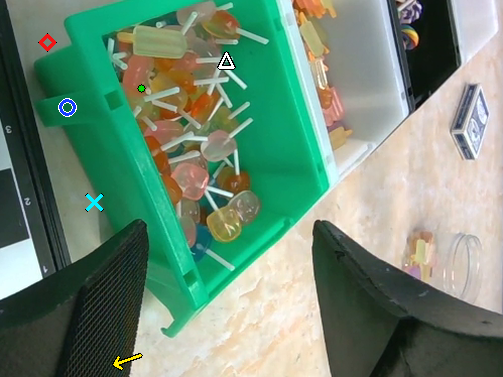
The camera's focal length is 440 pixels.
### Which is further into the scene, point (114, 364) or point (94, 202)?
point (94, 202)

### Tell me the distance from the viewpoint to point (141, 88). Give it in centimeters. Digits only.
21.9

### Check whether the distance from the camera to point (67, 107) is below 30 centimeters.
yes

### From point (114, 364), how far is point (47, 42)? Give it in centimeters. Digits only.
18.5

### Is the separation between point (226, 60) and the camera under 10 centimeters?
no

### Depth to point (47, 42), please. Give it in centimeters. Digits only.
22.3

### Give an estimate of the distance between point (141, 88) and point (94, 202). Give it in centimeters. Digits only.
7.6

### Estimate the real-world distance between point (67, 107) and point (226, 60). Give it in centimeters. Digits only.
9.1

